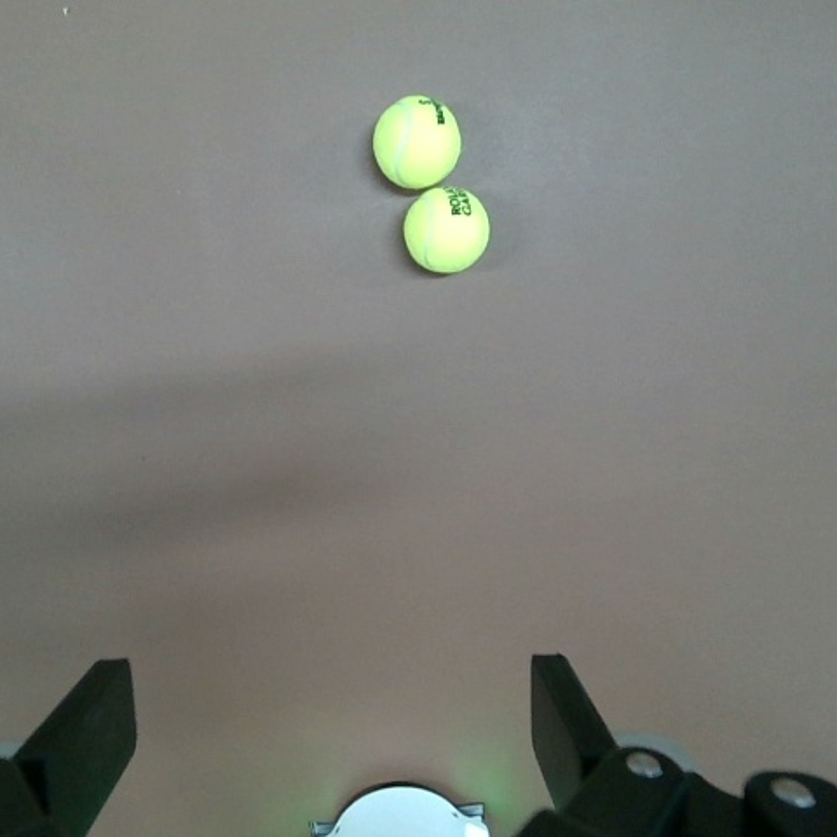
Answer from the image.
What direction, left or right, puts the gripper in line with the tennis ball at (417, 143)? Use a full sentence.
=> In the photo, the tennis ball at (417, 143) is found to the right of the gripper.
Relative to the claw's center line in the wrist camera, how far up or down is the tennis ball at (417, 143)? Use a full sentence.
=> In the end effector frame, the vertical misalignment between the approach axis and the tennis ball at (417, 143) is 22.5 cm up.
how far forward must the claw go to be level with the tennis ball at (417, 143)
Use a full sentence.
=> Projected onto the approach axis, the distance from the fingertips to the tennis ball at (417, 143) comes to 36.2 cm.
